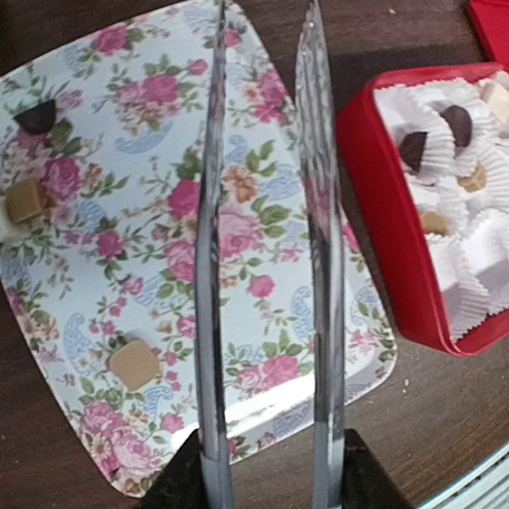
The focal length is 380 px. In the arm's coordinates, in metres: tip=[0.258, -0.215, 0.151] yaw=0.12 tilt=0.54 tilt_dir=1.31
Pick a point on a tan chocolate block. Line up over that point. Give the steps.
Tan chocolate block: pixel (134, 363)
Going straight down, the gripper lands at: (225, 355)
Offset right in the image ≈ -0.056 m
Offset up in the image ≈ -0.003 m
Image right, in the arm's axes = (cos(yaw), sin(yaw)) = (cos(0.12), sin(0.12)) = (0.993, 0.120)
Image up, in the arm's axes = (-sin(yaw), cos(yaw)) = (-0.120, 0.993)
Move = offset right · image right + offset up · image up = -0.056 · (0.993, 0.120) + (-0.003) · (-0.120, 0.993) = (-0.055, -0.010) m
Goal = tip + move = (0.258, -0.215) + (-0.055, -0.010) = (0.203, -0.225) m
Length of the move = √((-0.055)² + (-0.010)²) = 0.056 m
Lined up already (within 0.02 m)? 0.056 ≥ 0.02, so no
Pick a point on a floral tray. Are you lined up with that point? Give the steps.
Floral tray: pixel (99, 280)
Going straight down, the gripper lands at: (225, 355)
Offset right in the image ≈ -0.078 m
Offset up in the image ≈ 0.047 m
Image right, in the arm's axes = (cos(yaw), sin(yaw)) = (cos(0.12), sin(0.12)) = (0.993, 0.120)
Image up, in the arm's axes = (-sin(yaw), cos(yaw)) = (-0.120, 0.993)
Move = offset right · image right + offset up · image up = -0.078 · (0.993, 0.120) + 0.047 · (-0.120, 0.993) = (-0.083, 0.037) m
Goal = tip + move = (0.258, -0.215) + (-0.083, 0.037) = (0.175, -0.178) m
Length of the move = √((-0.083)² + 0.037²) = 0.091 m
Lined up (within 0.02 m)? 0.091 ≥ 0.02, so no
